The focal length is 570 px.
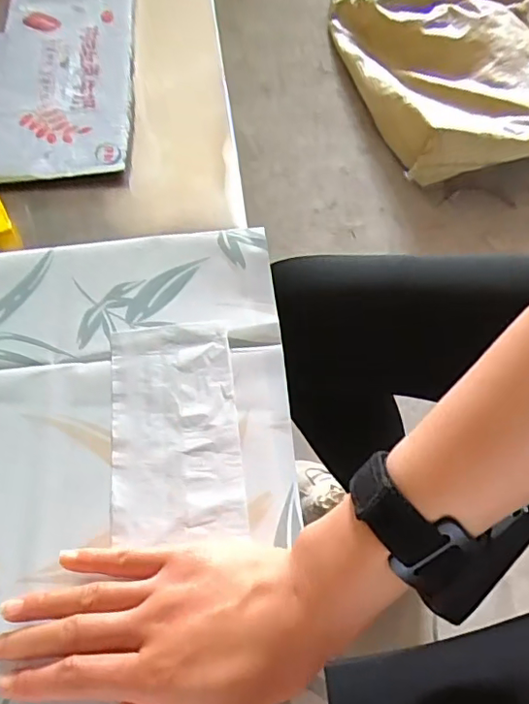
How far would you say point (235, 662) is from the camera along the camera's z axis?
0.811ft

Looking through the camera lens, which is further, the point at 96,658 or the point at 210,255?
the point at 210,255

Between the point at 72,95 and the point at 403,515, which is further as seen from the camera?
the point at 72,95

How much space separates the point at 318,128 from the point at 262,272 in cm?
103.0

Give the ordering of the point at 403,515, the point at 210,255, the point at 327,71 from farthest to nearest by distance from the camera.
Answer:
1. the point at 327,71
2. the point at 210,255
3. the point at 403,515

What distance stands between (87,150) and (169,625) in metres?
0.41

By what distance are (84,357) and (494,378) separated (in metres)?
0.27

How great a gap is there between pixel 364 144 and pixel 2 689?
124.5cm

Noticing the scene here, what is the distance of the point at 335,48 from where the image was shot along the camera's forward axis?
4.839 feet

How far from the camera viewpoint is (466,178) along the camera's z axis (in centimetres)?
120.0

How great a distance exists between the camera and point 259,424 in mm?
358

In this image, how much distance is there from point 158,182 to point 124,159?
0.114ft

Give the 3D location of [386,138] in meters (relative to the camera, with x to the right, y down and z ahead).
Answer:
(0.267, -0.465, 1.265)

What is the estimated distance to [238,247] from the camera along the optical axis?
0.43m

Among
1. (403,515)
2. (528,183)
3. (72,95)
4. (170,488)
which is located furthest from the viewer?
(528,183)

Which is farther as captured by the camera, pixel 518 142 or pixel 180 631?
pixel 518 142

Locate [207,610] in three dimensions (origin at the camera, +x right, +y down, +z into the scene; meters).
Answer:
(-0.028, 0.124, 0.264)

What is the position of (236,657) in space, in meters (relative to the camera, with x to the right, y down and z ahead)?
(-0.013, 0.139, 0.248)

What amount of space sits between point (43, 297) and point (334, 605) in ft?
0.96

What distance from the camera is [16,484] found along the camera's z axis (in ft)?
1.11

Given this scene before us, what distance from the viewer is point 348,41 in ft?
4.81

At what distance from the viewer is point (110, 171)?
0.50 m

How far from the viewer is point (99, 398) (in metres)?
0.37
